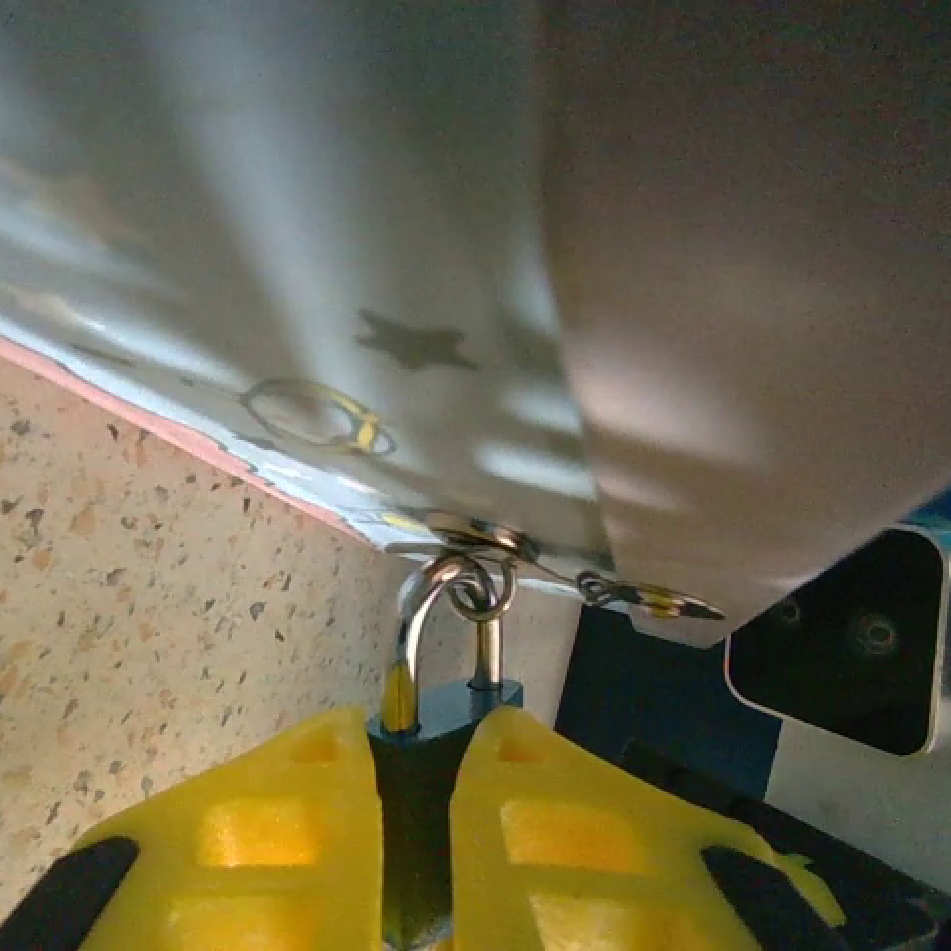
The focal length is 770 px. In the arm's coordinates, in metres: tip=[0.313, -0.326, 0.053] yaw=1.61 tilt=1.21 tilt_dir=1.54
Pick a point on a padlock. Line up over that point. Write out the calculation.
Padlock: at (421, 734)
Where the gripper would land: (139, 666)
Error right in the picture ~ -0.004 m
Error up in the picture ~ 0.008 m (as if seen from straight overhead; perspective puts the point's pixel below the landing spot)
Picture right, in the arm's axes = (cos(yaw), sin(yaw)) = (cos(1.61), sin(1.61)) = (-0.039, 0.999)
Picture up, in the arm's axes = (-sin(yaw), cos(yaw)) = (-0.999, -0.039)
Move = error right * picture right + error up * picture up = -0.004 * (-0.039, 0.999) + 0.008 * (-0.999, -0.039) = (-0.008, -0.004) m
Goal = tip + move = (0.313, -0.326) + (-0.008, -0.004) = (0.305, -0.330) m
Length of the move = sqrt((-0.008)**2 + (-0.004)**2) = 0.009 m
Lined up before the move (within 0.02 m)? 0.009 < 0.02, so yes
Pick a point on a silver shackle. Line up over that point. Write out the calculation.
Silver shackle: at (452, 573)
Where the gripper would land: (139, 666)
Error right in the picture ~ 0.020 m
Error up in the picture ~ 0.013 m
Picture right, in the arm's axes = (cos(yaw), sin(yaw)) = (cos(1.61), sin(1.61)) = (-0.039, 0.999)
Picture up, in the arm's axes = (-sin(yaw), cos(yaw)) = (-0.999, -0.039)
Move = error right * picture right + error up * picture up = 0.020 * (-0.039, 0.999) + 0.013 * (-0.999, -0.039) = (-0.014, 0.019) m
Goal = tip + move = (0.313, -0.326) + (-0.014, 0.019) = (0.299, -0.307) m
Length of the move = sqrt((-0.014)**2 + 0.019**2) = 0.024 m
Lined up before the move (within 0.02 m)? 0.024 >= 0.02, so no
